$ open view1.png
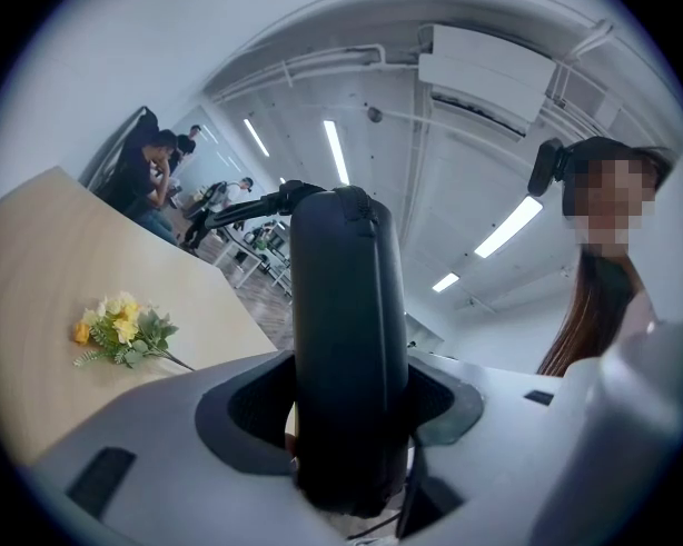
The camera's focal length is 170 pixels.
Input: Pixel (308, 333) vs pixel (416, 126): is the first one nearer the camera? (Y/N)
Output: Y
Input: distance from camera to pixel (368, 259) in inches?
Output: 3.1
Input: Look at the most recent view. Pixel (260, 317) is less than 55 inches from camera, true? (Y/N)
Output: N
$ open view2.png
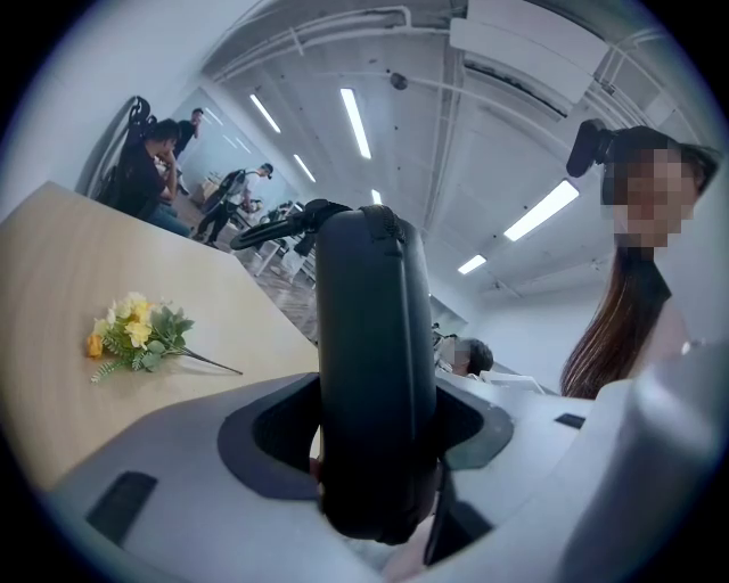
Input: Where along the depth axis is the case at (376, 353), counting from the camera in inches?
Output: 3.0
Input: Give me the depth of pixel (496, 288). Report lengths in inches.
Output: 142.7
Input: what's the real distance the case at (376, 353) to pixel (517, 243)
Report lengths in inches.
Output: 136.6
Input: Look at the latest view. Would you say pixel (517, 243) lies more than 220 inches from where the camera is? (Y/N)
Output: N
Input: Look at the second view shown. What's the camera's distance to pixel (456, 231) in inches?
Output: 129.4
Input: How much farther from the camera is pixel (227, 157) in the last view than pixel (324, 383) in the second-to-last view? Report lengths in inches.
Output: 107.3
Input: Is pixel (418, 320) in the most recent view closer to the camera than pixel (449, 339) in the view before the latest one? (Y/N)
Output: Y
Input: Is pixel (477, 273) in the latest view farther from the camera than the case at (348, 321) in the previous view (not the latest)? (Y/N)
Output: Y
